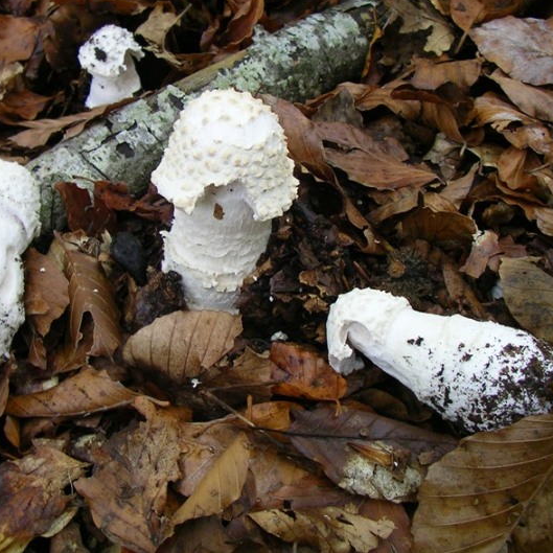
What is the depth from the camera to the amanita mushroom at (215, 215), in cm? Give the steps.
Opposite edges: (278, 118), (184, 295)
True span parallel to the image plane ≈ 9.9 cm
Apparent span = √((278 - 184)² + (295 - 118)²) = 200 px
Focal length ≈ 890 px
Depth = focal length × true span / apparent span = 890 × 9.9 / 200 = 44.1 cm
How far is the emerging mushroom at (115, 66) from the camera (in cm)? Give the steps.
Opposite edges: (109, 24), (109, 104)
True span parallel to the image plane ≈ 5.5 cm
Apparent span = 104 - 24 = 80 px
Depth = focal length × true span / apparent span = 890 × 5.5 / 80 = 61.2 cm
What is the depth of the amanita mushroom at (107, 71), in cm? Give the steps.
Opposite edges: (109, 24), (109, 104)
True span parallel to the image plane ≈ 5.5 cm
Apparent span = 104 - 24 = 80 px
Depth = focal length × true span / apparent span = 890 × 5.5 / 80 = 61.2 cm
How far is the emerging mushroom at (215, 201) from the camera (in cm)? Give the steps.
Opposite edges: (278, 118), (184, 295)
True span parallel to the image plane ≈ 9.9 cm
Apparent span = √((278 - 184)² + (295 - 118)²) = 200 px
Depth = focal length × true span / apparent span = 890 × 9.9 / 200 = 44.1 cm
